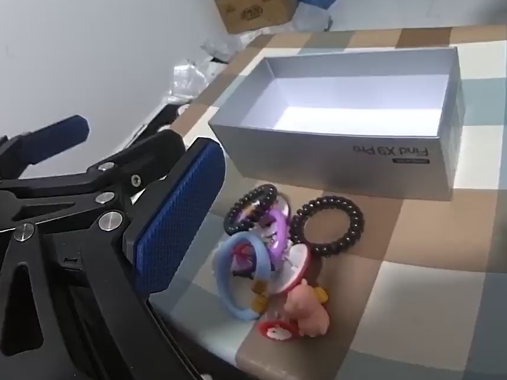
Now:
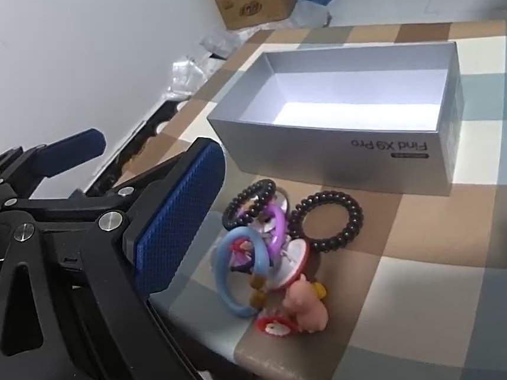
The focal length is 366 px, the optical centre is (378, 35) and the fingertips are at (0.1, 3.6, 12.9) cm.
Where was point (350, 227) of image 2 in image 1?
[351, 232]
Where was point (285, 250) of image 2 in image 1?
[287, 254]
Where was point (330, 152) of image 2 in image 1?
[331, 157]
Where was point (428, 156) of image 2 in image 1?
[429, 161]
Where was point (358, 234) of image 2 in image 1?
[359, 239]
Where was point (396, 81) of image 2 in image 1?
[398, 86]
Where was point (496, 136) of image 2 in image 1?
[497, 141]
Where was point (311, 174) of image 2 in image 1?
[313, 179]
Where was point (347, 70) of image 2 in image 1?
[348, 74]
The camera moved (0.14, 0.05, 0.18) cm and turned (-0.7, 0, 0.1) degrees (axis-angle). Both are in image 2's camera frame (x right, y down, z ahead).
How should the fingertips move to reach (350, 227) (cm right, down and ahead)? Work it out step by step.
Same point in image 1: (351, 232)
Lens distortion: too large to triangulate
Depth ≈ 21.4 cm
Right of the camera ≈ -1.9 cm
Down from the camera ≈ 12.5 cm
Offset = (right, down, depth) − fingertips = (-1.9, 12.5, 21.4) − (0.1, 3.6, 12.9) = (-2.0, 8.9, 8.5) cm
Between the fingers? no
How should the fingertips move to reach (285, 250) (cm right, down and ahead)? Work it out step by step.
Same point in image 1: (287, 254)
Lens distortion: too large to triangulate
Depth ≈ 20.2 cm
Right of the camera ≈ -6.0 cm
Down from the camera ≈ 13.9 cm
Offset = (right, down, depth) − fingertips = (-6.0, 13.9, 20.2) − (0.1, 3.6, 12.9) = (-6.1, 10.3, 7.3) cm
Between the fingers? no
